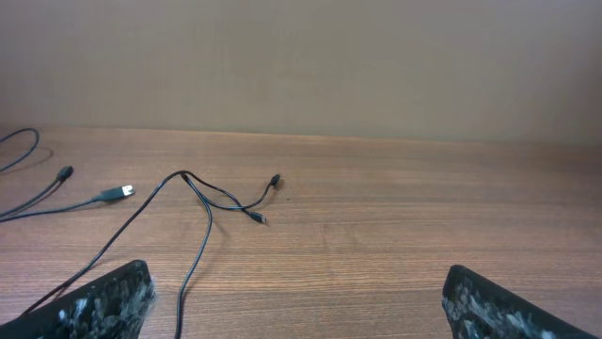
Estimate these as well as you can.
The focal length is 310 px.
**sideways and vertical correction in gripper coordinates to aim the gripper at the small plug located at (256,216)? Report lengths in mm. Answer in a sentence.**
Aligning the claw with the small plug located at (256,216) in the end effector's frame takes 57 mm left and 151 mm down.

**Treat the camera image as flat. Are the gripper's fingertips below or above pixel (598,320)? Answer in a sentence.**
In the camera image, the gripper's fingertips are above pixel (598,320).

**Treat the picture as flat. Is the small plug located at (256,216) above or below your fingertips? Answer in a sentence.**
The small plug located at (256,216) appears above the fingertips in the picture.

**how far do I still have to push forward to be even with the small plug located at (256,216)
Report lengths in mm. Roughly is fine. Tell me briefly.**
Something like 253 mm.

